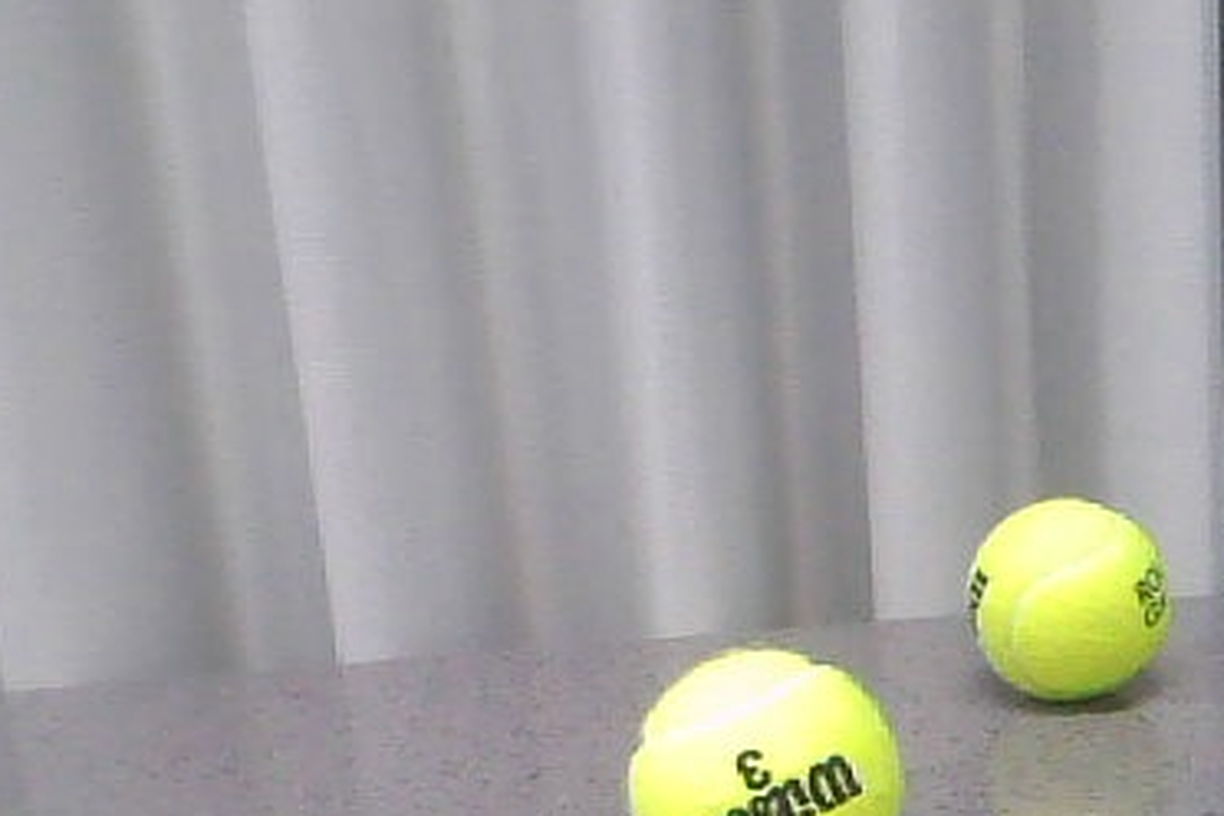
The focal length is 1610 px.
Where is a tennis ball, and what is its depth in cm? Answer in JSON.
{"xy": [1064, 580], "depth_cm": 51.6}
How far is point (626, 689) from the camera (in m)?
0.608
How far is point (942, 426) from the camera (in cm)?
65.4
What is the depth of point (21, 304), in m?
0.641
